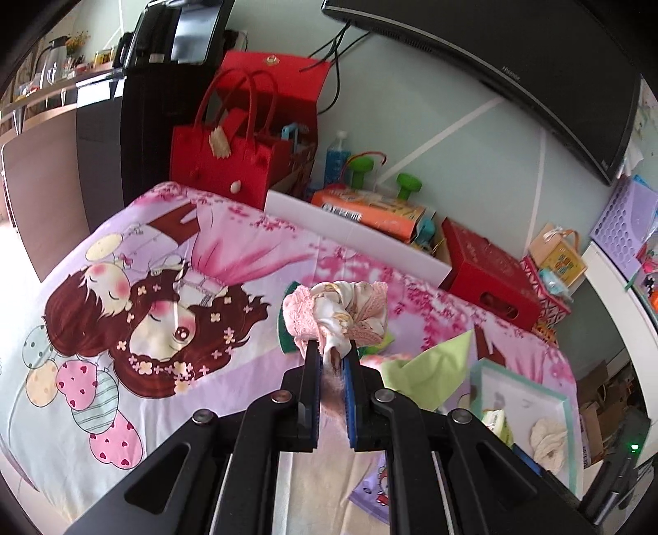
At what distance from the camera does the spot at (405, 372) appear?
21.9 centimeters
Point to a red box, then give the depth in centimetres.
(485, 272), 52.6 centimeters
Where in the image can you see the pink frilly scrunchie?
(337, 309)
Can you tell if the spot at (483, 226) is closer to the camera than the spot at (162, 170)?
no
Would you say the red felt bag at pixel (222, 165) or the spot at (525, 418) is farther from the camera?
the red felt bag at pixel (222, 165)
